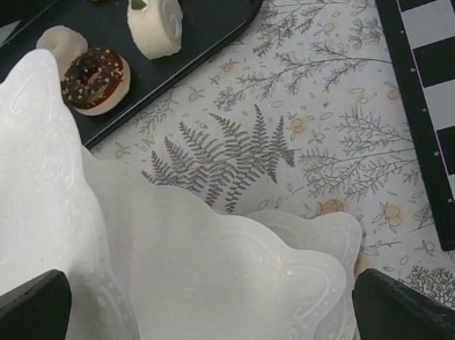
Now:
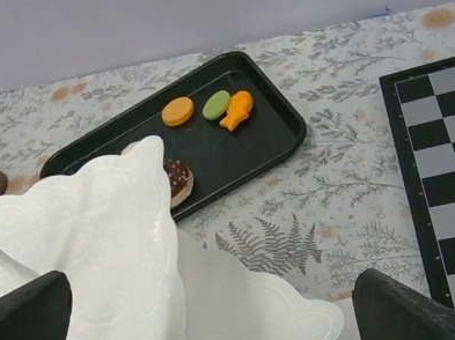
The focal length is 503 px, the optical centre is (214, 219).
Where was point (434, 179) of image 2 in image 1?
[429, 49]
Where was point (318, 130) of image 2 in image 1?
out of view
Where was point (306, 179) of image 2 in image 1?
[267, 59]
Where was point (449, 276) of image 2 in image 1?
[451, 177]
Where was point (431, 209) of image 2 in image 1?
[426, 90]
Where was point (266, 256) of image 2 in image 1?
[228, 162]
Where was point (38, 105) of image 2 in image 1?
out of view
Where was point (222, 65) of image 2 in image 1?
out of view
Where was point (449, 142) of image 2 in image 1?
out of view
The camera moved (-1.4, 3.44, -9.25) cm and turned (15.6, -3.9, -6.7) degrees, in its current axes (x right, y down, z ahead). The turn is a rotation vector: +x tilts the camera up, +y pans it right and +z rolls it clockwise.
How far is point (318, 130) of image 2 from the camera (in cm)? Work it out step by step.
In image 1: out of view, so can't triangulate
Depth ≈ 59.5 cm
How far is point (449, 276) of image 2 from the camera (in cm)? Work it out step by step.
In image 1: (451, 177)
Lens distortion: small
Without the rotation = (451, 177) rotated by (-15.6, 3.9, 6.7) degrees = (496, 348)
Shift in y = 348 - 276 = 72 px
Pixels from centre = 348 - 219 = 129 px
Depth = (focal length × move down - pixels from centre × move ahead) / shift = (503 × 3.44 - 129 × (-9.25)) / 72 = (1730.32 - (-1193.25)) / 72 = 2923.57 / 72 = 40.6 cm
